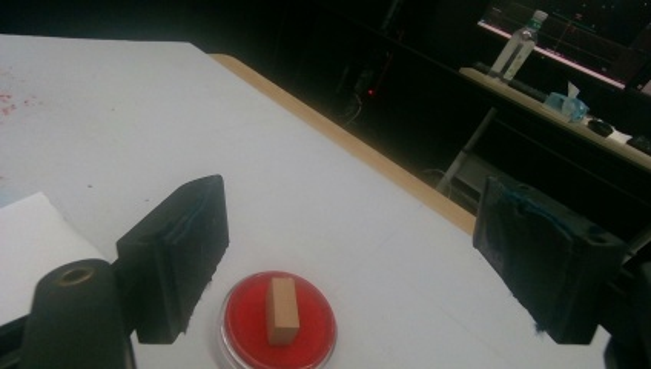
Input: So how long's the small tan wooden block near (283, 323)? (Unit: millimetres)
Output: Around 39 mm.
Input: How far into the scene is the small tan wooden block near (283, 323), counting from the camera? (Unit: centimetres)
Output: Around 19.3 cm.
